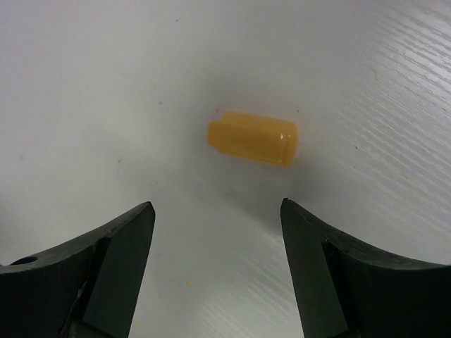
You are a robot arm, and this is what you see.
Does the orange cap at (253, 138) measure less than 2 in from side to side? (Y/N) Y
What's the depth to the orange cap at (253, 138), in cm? That's 14.6 cm.
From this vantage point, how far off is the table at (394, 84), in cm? Close to 12.5 cm.
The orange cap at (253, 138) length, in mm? 49 mm end to end.
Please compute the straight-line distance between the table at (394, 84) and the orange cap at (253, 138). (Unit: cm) roughly 6.9 cm
